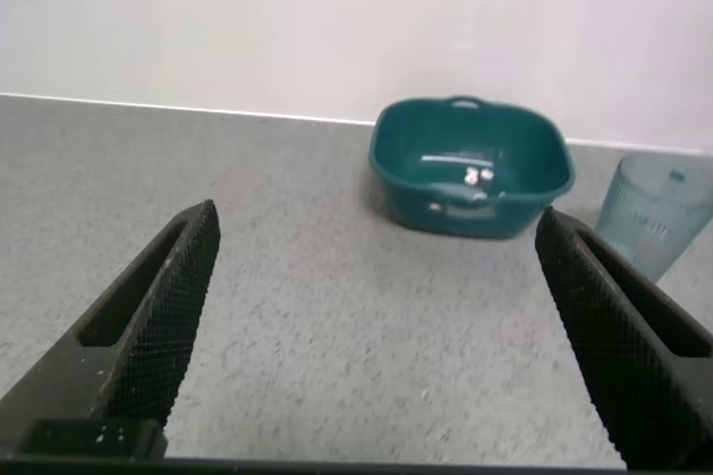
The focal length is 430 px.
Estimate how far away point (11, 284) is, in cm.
43.1
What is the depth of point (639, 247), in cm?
38.1
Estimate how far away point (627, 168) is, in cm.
40.0
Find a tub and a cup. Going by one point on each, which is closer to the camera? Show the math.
Tub: at (472, 164), depth ≈ 57.0 cm
Cup: at (658, 213), depth ≈ 35.5 cm
Compare the depths: 35.5 < 57.0
Closer to the camera: cup
